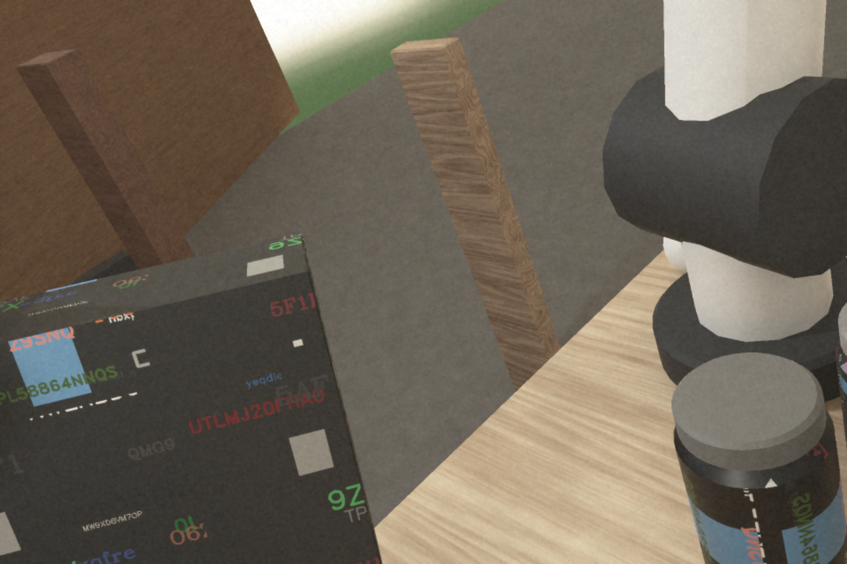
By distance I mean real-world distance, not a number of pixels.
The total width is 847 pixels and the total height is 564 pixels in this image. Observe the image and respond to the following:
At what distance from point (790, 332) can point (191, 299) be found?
0.367m

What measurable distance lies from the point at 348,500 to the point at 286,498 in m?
0.025

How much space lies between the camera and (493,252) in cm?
178.9

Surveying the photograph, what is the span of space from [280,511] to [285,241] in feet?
0.359

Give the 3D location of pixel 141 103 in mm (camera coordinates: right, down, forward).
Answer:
(-1352, -857, 3860)

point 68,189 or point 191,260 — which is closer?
point 191,260

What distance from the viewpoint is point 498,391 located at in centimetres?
213.1

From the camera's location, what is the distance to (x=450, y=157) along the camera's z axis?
5.581 ft

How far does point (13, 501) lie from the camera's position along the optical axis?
0.297 meters

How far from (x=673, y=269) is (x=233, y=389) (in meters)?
0.448

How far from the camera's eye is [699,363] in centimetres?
49.8

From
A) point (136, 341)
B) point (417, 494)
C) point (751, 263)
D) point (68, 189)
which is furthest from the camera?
point (68, 189)

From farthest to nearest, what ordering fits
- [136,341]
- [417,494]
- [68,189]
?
[68,189], [417,494], [136,341]

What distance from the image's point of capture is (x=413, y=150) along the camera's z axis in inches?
154.09

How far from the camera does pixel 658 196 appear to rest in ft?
1.534

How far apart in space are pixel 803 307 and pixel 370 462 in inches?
66.58

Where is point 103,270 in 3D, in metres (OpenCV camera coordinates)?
(-1.319, -0.049, 3.318)

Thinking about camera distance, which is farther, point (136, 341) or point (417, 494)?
point (417, 494)

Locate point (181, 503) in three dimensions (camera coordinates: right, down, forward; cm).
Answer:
(-9.3, 8.6, 31.1)

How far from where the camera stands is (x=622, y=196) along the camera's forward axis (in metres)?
0.497

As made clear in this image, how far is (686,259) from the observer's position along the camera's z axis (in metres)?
0.503

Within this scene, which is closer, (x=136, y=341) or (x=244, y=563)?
(x=136, y=341)

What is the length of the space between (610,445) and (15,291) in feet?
9.965
